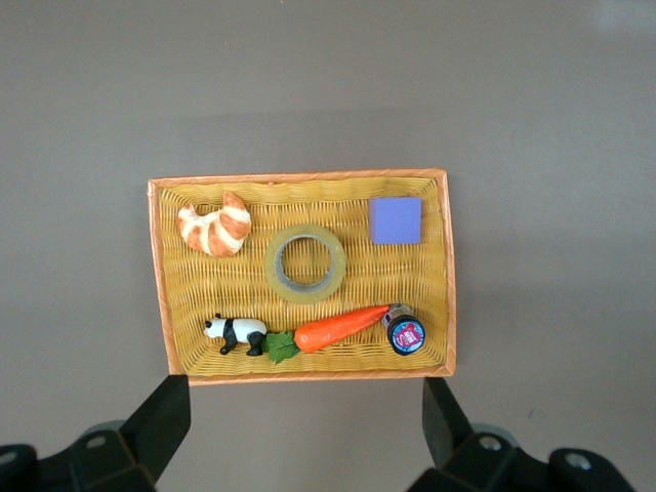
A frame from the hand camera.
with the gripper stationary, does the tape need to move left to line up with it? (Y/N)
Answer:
N
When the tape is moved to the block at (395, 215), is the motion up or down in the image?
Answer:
Up
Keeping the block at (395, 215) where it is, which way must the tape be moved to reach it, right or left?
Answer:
Right
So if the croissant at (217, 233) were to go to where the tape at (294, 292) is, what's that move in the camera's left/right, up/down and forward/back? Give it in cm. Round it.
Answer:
10 cm to the right, then 8 cm down, then 1 cm forward
